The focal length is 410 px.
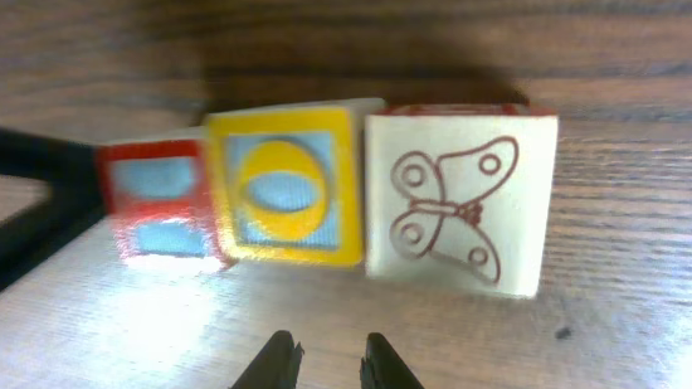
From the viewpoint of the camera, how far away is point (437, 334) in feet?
0.36

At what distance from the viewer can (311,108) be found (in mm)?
75

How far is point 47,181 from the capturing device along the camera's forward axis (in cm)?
8.6

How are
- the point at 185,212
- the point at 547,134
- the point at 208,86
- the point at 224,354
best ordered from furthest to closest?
the point at 224,354 → the point at 208,86 → the point at 185,212 → the point at 547,134

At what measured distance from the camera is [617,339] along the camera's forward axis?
3.80 inches

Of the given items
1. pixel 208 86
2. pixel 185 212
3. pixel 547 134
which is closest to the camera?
pixel 547 134

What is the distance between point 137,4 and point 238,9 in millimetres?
32

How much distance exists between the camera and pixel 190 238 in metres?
0.09

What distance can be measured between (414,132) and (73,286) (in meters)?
0.15

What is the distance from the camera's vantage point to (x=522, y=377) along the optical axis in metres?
0.11

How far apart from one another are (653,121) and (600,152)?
1.0cm

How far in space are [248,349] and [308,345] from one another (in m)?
0.02

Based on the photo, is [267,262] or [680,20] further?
[267,262]

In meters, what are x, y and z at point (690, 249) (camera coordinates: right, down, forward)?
(0.071, 0.012, 0.087)

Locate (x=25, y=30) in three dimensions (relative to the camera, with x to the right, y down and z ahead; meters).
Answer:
(-0.103, -0.053, 0.126)

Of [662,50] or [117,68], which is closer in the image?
[662,50]

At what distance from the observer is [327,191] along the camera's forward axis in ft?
0.25

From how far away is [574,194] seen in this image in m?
0.09

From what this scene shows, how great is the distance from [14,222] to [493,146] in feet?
0.31

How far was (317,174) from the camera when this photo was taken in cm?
7.6

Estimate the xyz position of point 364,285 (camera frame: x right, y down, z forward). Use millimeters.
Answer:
(5, 25, 113)

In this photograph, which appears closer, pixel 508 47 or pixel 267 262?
pixel 508 47

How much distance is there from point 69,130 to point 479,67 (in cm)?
12.8
